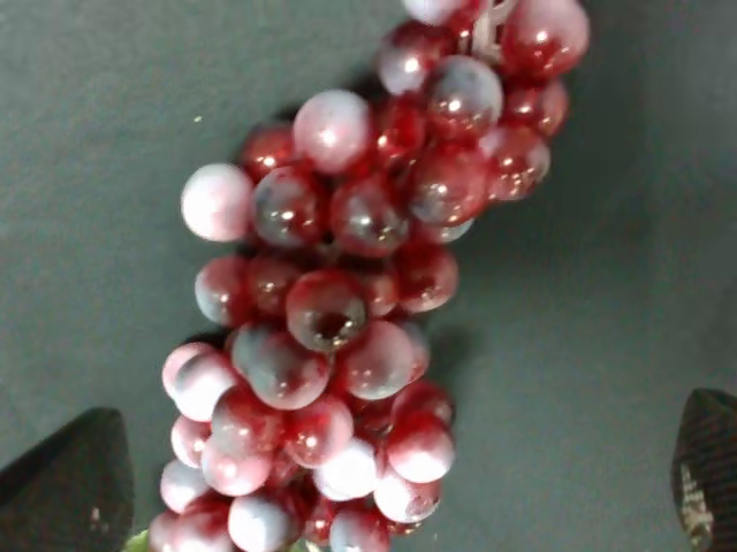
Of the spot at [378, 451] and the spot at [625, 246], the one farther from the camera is the spot at [625, 246].
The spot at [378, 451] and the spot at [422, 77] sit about 97 millimeters from each other.
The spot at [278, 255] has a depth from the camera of 166 millimeters.
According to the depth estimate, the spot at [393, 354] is 160 millimeters from the camera.
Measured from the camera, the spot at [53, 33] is 169 millimeters away.
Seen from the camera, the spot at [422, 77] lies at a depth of 161 millimeters.
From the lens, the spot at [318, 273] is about 153 millimeters away.
